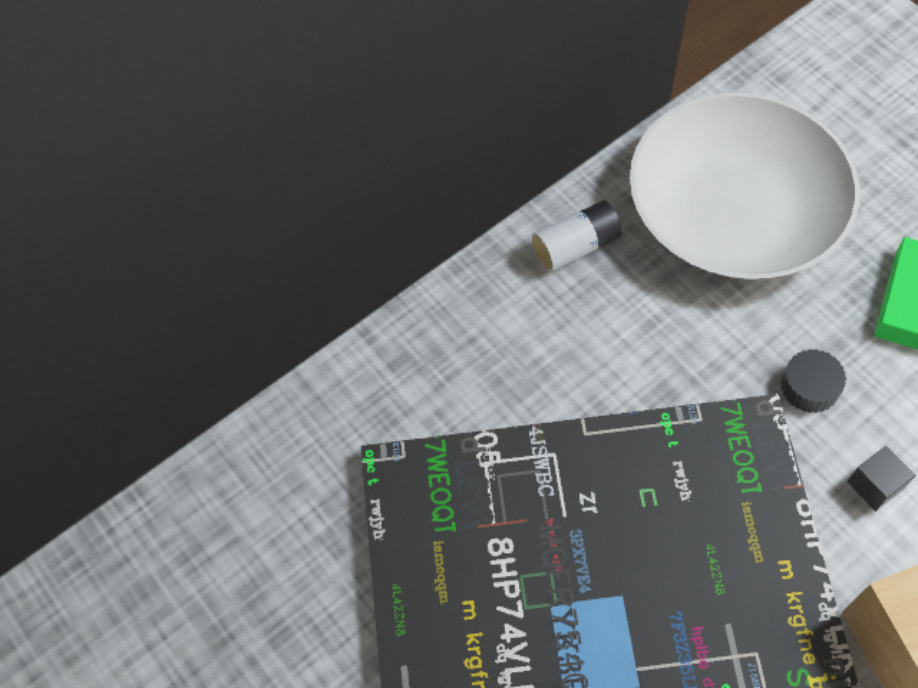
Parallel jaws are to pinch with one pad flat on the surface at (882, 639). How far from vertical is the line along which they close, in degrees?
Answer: 90
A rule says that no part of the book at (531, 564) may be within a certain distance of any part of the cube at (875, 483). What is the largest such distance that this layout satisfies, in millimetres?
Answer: 28
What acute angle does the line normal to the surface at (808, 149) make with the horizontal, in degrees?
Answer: 44
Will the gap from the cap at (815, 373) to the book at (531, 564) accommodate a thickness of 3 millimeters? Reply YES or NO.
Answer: YES
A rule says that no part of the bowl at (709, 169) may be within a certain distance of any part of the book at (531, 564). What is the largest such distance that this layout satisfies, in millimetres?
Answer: 69
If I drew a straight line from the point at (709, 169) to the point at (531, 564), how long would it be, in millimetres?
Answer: 290
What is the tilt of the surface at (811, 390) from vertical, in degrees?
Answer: 89
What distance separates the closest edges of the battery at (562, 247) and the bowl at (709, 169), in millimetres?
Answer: 13
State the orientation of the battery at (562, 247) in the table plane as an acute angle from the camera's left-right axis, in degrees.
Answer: 28
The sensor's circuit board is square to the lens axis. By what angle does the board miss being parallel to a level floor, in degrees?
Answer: 28
